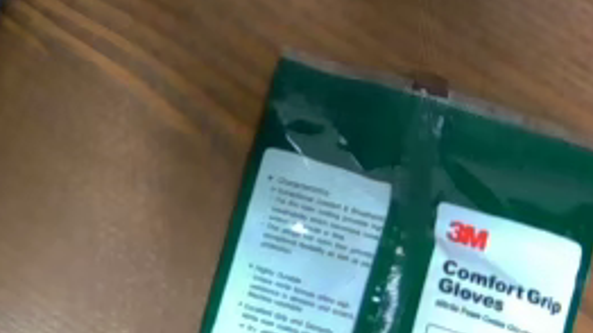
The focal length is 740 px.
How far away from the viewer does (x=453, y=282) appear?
0.294m

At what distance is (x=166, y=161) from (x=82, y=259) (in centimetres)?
5.2

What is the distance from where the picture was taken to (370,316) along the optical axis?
11.29 inches

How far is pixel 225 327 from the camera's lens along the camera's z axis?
281mm

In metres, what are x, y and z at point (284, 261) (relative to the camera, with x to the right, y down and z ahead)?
(-0.006, 0.037, 0.288)

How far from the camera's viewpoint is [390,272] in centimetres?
29.1

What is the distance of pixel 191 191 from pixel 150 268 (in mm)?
35

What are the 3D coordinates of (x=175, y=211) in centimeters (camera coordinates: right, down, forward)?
(-4.9, 1.8, 29.3)

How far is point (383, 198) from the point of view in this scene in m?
0.298

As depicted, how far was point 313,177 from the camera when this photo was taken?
29.6 cm

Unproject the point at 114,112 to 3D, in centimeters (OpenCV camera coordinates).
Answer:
(-7.5, -2.2, 29.4)

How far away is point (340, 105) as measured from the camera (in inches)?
12.14

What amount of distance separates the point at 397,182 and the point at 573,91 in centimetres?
8.9

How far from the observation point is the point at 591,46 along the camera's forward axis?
33.9cm

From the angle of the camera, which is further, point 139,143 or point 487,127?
point 487,127

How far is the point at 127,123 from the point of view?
0.295 metres

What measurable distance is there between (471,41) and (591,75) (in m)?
0.051

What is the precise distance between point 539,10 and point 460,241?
109 millimetres

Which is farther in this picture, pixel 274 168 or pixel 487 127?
pixel 487 127

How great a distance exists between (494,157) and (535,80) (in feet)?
0.136
